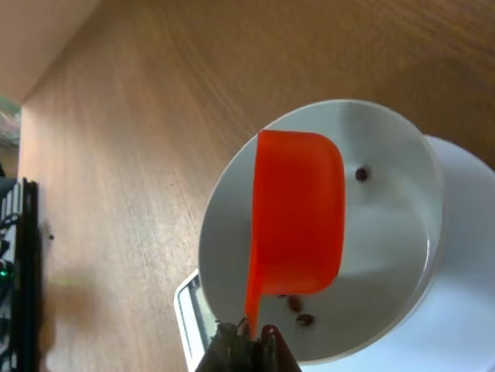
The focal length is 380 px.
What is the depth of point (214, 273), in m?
0.190
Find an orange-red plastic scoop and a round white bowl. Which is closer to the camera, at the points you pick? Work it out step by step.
Orange-red plastic scoop: at (297, 236), depth ≈ 9.8 cm
Round white bowl: at (394, 207), depth ≈ 18.5 cm
Depths: 9.8 < 18.5
Closer to the camera: orange-red plastic scoop
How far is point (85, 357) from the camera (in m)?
0.361
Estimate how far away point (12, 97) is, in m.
0.847
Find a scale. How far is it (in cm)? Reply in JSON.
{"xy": [440, 364], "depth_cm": 15.5}
